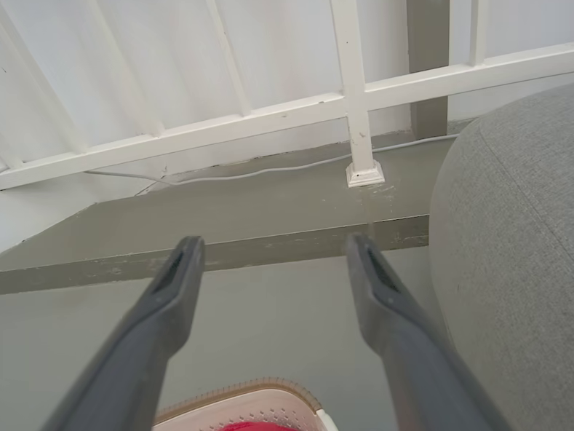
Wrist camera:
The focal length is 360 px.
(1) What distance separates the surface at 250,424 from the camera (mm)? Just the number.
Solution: 380
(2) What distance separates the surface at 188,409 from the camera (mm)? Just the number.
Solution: 361
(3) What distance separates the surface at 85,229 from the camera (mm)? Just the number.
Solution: 860
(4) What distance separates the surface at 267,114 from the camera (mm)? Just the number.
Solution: 661
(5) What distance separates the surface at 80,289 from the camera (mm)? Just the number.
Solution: 792
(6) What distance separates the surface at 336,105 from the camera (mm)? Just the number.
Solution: 645
